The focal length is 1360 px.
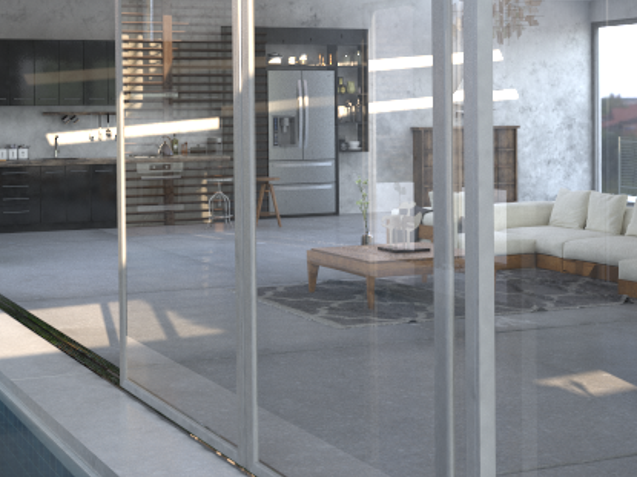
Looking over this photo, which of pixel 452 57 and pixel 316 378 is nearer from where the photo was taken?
pixel 452 57

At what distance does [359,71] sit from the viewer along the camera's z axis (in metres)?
4.35

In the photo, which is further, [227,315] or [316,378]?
[227,315]

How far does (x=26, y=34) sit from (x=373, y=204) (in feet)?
43.0

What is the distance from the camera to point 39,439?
633 cm

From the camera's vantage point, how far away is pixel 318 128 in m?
4.68

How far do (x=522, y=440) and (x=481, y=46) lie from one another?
3.53ft

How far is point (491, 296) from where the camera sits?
12.2 ft

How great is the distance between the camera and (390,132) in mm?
4172

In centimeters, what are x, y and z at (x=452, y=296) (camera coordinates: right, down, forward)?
(38, 16, 387)

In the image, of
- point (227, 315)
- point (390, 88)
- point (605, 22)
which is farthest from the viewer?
point (227, 315)

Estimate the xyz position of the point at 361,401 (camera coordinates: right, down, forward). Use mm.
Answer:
(141, 525, 4463)

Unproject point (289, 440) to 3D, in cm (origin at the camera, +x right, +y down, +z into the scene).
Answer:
(-10, 74, 505)

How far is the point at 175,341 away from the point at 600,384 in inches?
126

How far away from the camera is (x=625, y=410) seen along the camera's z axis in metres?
3.28

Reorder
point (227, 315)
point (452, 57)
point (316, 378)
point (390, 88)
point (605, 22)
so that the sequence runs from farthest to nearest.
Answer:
point (227, 315) > point (316, 378) > point (390, 88) > point (452, 57) > point (605, 22)

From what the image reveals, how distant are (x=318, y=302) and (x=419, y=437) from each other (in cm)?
81

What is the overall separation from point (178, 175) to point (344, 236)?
1.78 metres

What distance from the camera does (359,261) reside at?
442 centimetres

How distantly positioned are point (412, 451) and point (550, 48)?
1.35 m

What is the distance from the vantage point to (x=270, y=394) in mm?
5202

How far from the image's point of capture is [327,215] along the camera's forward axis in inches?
183
